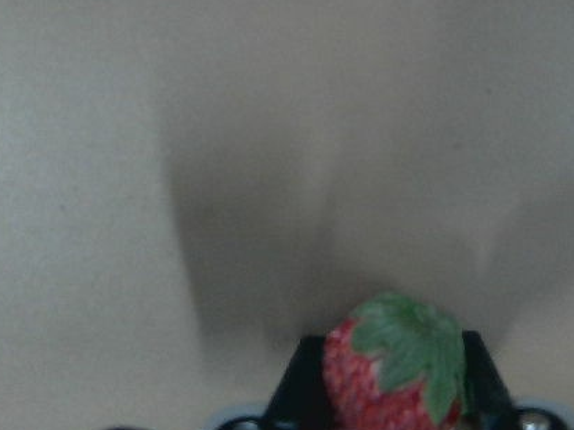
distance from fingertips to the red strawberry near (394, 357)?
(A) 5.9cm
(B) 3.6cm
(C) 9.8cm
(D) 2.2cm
(B) 3.6cm
